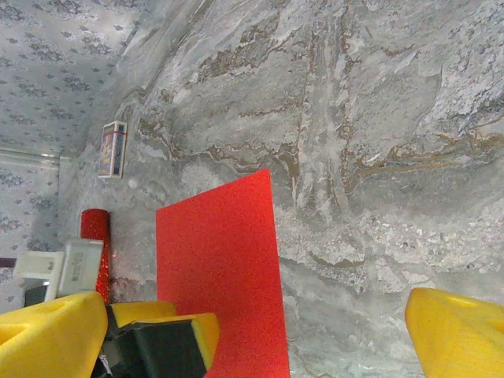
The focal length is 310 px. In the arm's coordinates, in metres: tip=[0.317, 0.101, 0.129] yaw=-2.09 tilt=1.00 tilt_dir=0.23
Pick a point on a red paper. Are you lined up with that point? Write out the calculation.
Red paper: at (217, 255)
Where the gripper would land, going straight down: (405, 281)
Offset right in the image: about -0.168 m
Offset up in the image: about 0.018 m
Image right, in the arm's axes = (cos(yaw), sin(yaw)) = (cos(-2.09), sin(-2.09)) = (-0.496, -0.868)
Image up, in the arm's axes = (-sin(yaw), cos(yaw)) = (0.868, -0.496)
Move = offset right * image right + offset up * image up = -0.168 * (-0.496, -0.868) + 0.018 * (0.868, -0.496) = (0.099, 0.137) m
Target = tip + move = (0.317, 0.101) + (0.099, 0.137) = (0.416, 0.238) m
Distance to move = sqrt(0.099^2 + 0.137^2) = 0.169 m
Lined up (within 0.02 m)? 0.169 >= 0.02, so no
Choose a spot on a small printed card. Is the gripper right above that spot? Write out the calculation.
Small printed card: at (111, 163)
Where the gripper would land, going straight down: (405, 281)
Offset right in the image: about -0.404 m
Offset up in the image: about 0.161 m
Image right, in the arm's axes = (cos(yaw), sin(yaw)) = (cos(-2.09), sin(-2.09)) = (-0.496, -0.868)
Image up, in the arm's axes = (-sin(yaw), cos(yaw)) = (0.868, -0.496)
Move = offset right * image right + offset up * image up = -0.404 * (-0.496, -0.868) + 0.161 * (0.868, -0.496) = (0.340, 0.271) m
Target = tip + move = (0.317, 0.101) + (0.340, 0.271) = (0.657, 0.372) m
Distance to move = sqrt(0.340^2 + 0.271^2) = 0.435 m
Lined up (within 0.02 m)? 0.435 >= 0.02, so no
